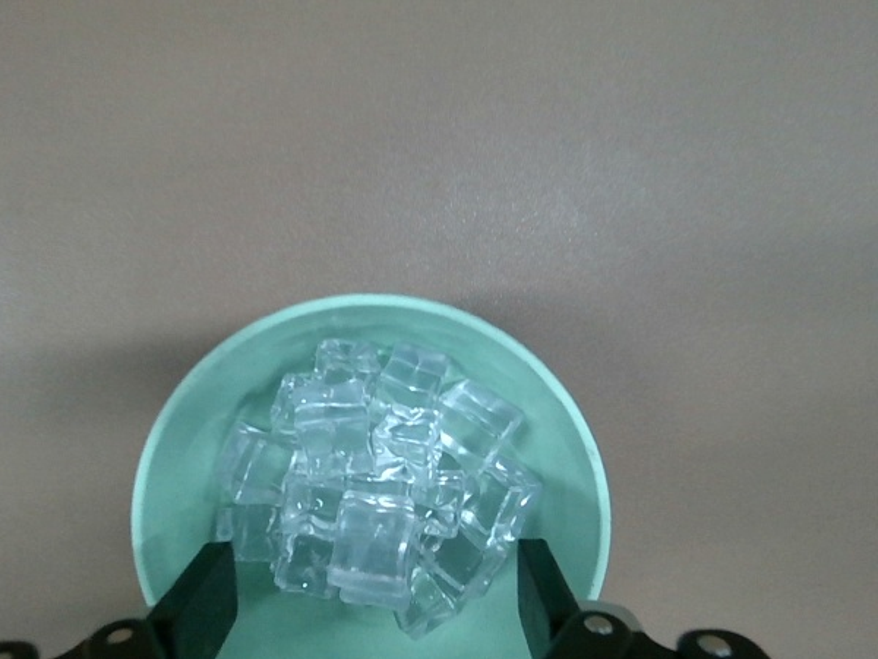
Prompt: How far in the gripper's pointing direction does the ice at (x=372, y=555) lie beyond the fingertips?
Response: 20 mm

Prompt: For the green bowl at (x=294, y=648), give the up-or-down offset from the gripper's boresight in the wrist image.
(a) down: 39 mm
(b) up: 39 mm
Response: (a) down: 39 mm

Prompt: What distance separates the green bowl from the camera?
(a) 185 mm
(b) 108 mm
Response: (a) 185 mm

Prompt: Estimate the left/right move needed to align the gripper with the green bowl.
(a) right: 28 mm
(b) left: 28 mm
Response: (b) left: 28 mm

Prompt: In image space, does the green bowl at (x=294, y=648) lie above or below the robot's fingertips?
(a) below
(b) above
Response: (a) below

